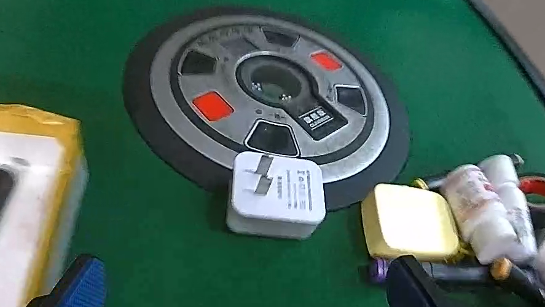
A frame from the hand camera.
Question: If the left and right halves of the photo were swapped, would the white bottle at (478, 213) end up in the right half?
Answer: no

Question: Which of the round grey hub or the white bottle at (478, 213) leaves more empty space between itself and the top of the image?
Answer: the white bottle

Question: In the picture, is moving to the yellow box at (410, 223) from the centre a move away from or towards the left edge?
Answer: away from

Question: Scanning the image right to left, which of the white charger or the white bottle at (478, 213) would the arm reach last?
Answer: the white charger

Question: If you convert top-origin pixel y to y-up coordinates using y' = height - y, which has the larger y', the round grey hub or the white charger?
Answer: the round grey hub

